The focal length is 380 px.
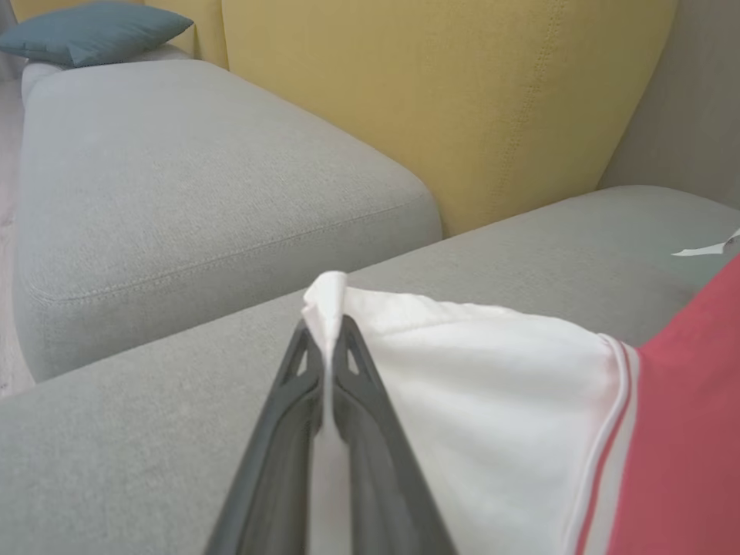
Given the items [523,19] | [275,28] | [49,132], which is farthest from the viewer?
[275,28]

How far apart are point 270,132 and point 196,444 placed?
54.9 cm

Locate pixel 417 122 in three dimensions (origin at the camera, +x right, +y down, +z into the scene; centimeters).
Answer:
(7.4, -24.8, 62.5)

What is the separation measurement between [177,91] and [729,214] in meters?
0.98

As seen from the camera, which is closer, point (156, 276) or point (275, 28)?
point (156, 276)

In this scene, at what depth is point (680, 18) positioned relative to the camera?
58.7 centimetres

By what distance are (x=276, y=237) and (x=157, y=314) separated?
0.15m

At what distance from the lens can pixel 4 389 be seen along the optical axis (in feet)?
1.87

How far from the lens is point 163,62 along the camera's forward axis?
107.6cm

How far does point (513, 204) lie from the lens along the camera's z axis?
0.59 meters

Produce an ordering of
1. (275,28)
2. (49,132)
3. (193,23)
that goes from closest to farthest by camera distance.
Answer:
1. (49,132)
2. (275,28)
3. (193,23)

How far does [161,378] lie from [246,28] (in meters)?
1.13

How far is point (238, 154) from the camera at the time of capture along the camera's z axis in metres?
0.53

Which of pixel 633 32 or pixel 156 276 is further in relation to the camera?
pixel 633 32

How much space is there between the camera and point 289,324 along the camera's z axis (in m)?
0.28

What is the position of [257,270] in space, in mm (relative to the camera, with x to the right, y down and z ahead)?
(-127, -8, 416)

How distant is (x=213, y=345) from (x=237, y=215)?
21.4cm

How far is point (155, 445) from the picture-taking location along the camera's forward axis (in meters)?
0.19

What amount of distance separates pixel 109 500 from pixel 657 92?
845mm

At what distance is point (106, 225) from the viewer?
0.38 metres

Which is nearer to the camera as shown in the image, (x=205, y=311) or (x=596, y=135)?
(x=205, y=311)

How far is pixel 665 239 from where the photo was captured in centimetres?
42.0

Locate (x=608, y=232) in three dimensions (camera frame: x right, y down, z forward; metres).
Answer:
(0.250, -0.047, 0.424)
